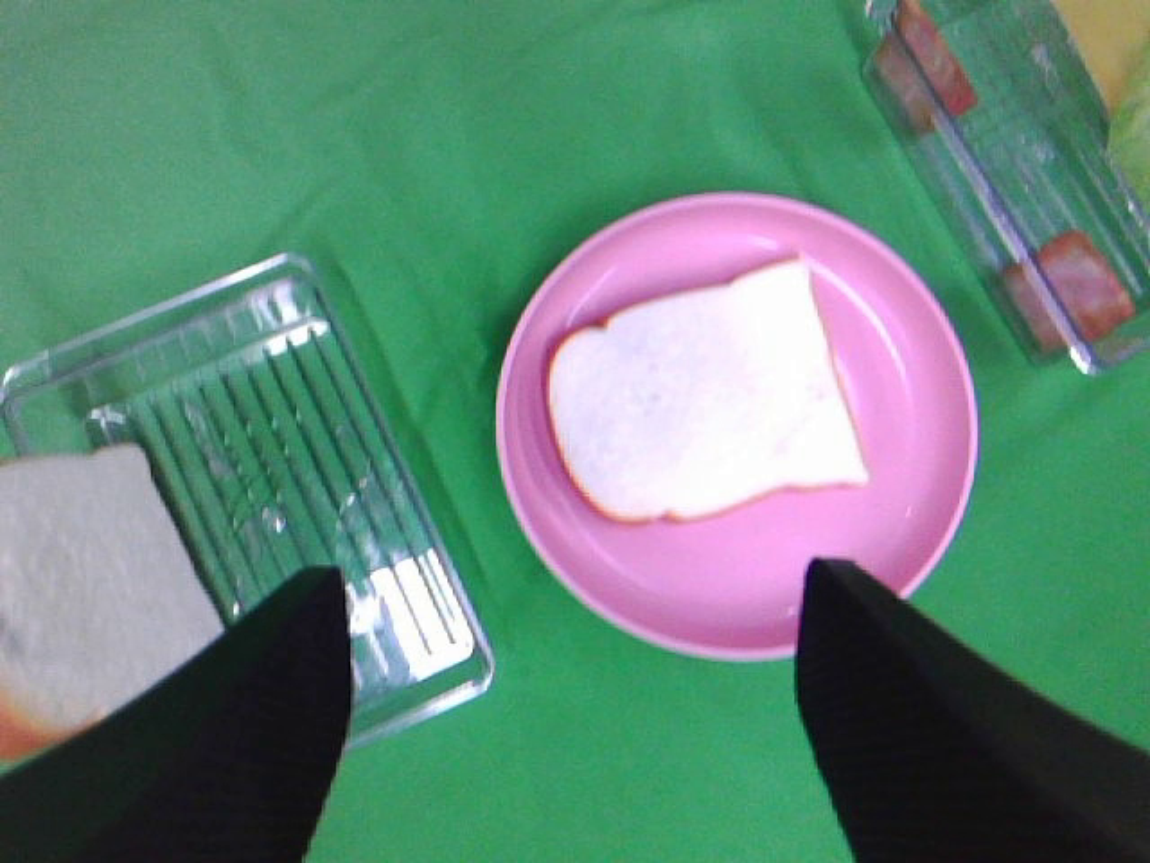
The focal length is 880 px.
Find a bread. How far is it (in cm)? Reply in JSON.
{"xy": [701, 403], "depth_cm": 39.3}
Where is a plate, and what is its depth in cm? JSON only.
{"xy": [708, 588], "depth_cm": 40.0}
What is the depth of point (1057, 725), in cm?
7.8
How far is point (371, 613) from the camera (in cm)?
39.8
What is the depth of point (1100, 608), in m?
0.418
